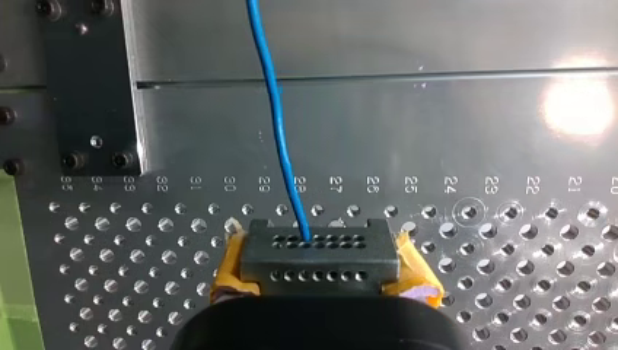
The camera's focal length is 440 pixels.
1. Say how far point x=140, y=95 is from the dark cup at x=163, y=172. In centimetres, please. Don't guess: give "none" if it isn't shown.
none
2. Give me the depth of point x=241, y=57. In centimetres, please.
22.9
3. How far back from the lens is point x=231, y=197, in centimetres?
24.9
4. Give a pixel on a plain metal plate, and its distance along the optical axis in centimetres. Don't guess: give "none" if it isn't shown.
x=437, y=124, 22.4 cm
